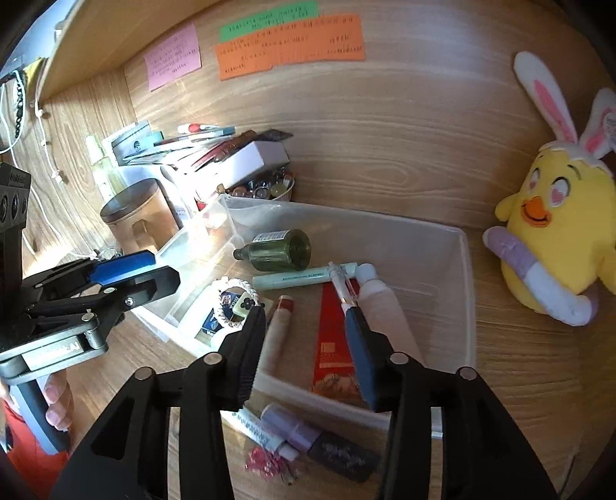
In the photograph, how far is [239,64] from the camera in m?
0.24

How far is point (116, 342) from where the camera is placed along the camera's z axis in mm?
209

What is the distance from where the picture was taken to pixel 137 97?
0.32 metres

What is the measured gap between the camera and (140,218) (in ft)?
0.74

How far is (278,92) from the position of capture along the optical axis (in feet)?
0.85

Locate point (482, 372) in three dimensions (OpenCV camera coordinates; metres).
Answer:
(0.155, 0.102, 0.144)

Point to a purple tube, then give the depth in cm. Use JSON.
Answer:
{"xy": [289, 427], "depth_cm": 13.1}

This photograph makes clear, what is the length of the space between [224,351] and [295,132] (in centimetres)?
29.5

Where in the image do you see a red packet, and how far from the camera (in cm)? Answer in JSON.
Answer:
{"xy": [332, 327], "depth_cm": 18.9}

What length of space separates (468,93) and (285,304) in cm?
30.3

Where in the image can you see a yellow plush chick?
(558, 230)

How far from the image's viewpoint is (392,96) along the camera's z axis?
0.21 metres

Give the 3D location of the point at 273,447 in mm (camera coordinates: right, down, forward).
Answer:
(-21, 132, 123)

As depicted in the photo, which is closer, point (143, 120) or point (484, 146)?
point (484, 146)

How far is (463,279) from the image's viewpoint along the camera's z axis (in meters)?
0.14

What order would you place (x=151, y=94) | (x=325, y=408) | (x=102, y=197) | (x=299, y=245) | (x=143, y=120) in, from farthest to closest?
(x=143, y=120), (x=151, y=94), (x=102, y=197), (x=299, y=245), (x=325, y=408)

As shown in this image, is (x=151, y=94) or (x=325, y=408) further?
(x=151, y=94)

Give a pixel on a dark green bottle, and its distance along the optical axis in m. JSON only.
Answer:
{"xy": [280, 250], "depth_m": 0.219}

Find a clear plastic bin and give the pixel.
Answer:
(467, 289)

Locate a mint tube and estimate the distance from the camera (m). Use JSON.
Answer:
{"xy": [292, 278], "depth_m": 0.231}

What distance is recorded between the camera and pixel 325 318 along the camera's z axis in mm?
203

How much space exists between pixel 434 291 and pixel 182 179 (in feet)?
1.06

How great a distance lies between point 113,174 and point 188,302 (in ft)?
0.76
